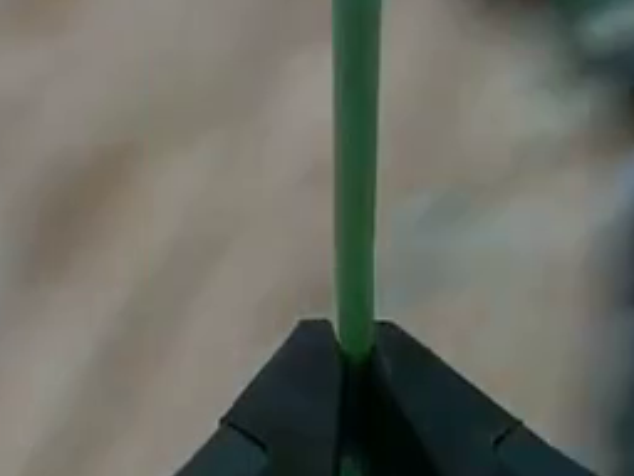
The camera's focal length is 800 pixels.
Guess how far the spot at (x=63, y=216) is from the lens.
Around 15.1 in

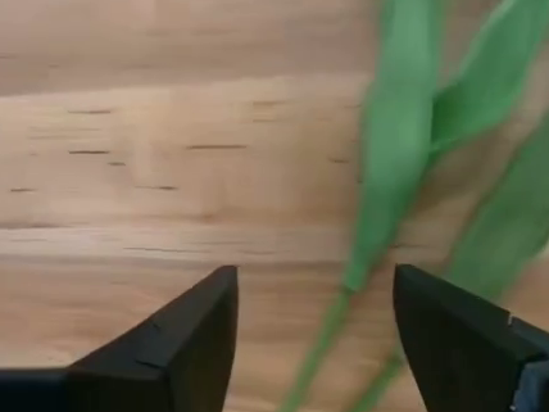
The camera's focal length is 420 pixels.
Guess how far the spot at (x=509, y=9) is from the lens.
Around 4.5 in

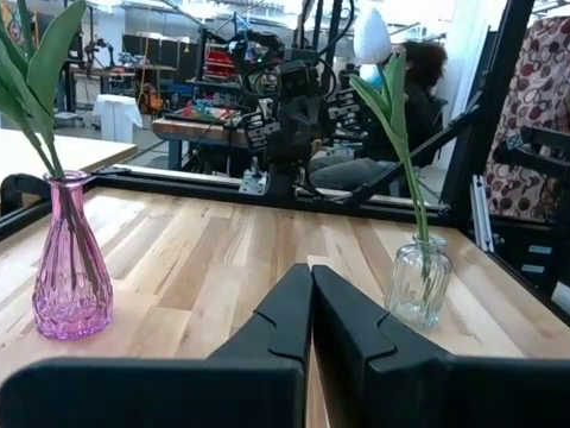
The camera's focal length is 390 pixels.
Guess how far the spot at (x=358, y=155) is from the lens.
Around 84.3 in

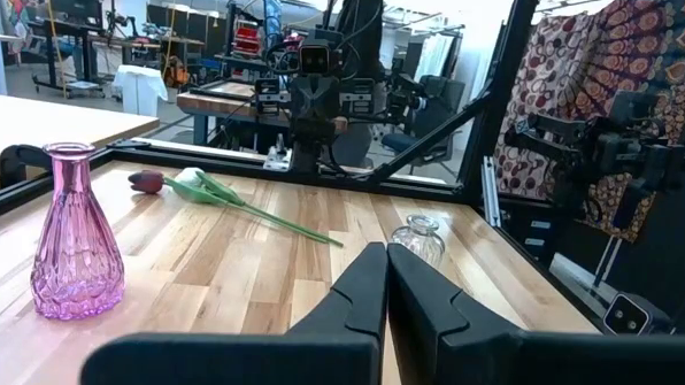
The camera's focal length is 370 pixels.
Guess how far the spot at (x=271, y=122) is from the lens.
Around 68.4 in

